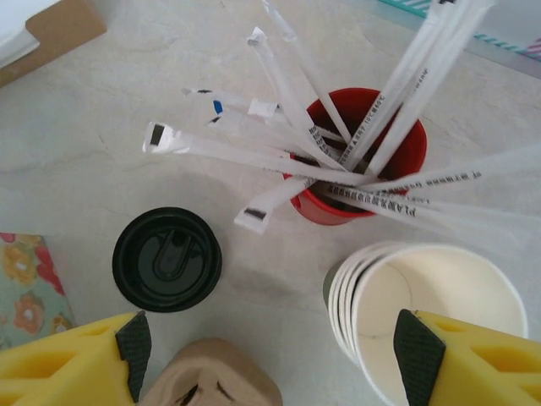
the black-lidded cup L-R distance from jaws = 9.1 cm to the left
jaw tips to the black-lidded cup forward along the gripper's axis = 17.6 cm
